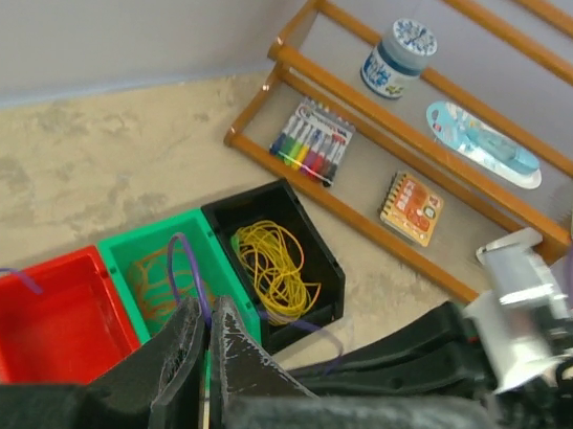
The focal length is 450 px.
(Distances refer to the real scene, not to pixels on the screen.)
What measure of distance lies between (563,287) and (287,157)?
487mm

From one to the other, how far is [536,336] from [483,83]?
502 millimetres

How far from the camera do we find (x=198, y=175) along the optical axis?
0.614 m

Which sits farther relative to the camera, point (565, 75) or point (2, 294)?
point (565, 75)

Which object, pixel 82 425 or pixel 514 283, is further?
pixel 514 283

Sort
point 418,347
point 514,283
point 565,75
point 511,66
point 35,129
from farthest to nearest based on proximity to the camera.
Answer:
point 511,66
point 35,129
point 565,75
point 418,347
point 514,283

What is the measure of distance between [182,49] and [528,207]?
49.8 cm

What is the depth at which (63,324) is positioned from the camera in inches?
18.00

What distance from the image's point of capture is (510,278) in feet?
0.846

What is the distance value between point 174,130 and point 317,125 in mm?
215

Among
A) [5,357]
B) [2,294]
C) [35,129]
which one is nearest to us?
[5,357]

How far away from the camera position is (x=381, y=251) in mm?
667

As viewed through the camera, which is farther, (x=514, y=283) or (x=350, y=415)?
(x=514, y=283)

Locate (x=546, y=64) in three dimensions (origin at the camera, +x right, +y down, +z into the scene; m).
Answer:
(0.254, -0.148, 0.479)

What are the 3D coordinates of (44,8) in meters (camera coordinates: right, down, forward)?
(-0.271, -0.231, 0.480)

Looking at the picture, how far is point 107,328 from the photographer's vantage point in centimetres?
47.1

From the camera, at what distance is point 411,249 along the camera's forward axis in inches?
25.95

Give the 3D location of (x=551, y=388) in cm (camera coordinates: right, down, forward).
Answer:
(16.2, 10.7, 29.1)

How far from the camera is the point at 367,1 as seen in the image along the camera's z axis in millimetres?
636

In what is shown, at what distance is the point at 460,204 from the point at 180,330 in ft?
2.343

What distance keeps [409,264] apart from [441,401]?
0.651 meters

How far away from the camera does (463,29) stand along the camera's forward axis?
625mm

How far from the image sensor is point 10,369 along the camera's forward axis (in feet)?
1.207
